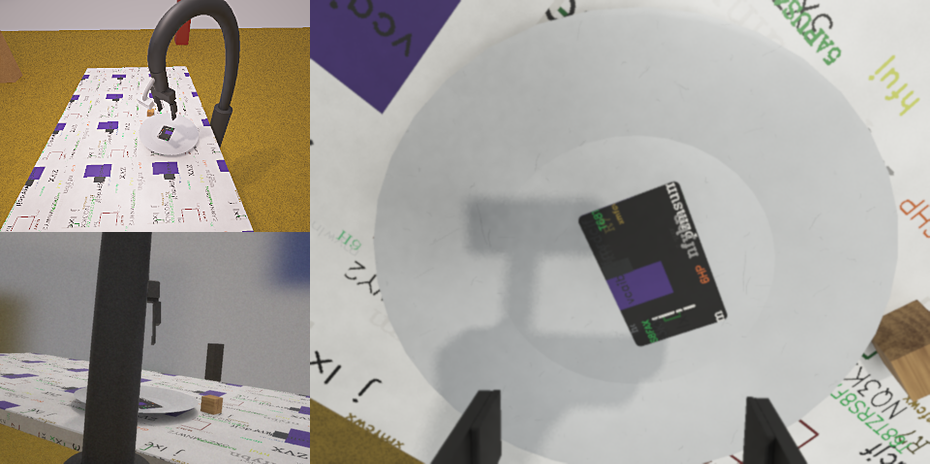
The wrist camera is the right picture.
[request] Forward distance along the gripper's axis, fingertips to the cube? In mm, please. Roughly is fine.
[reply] 112 millimetres.
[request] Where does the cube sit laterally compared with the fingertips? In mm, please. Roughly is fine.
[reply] Right 143 millimetres.
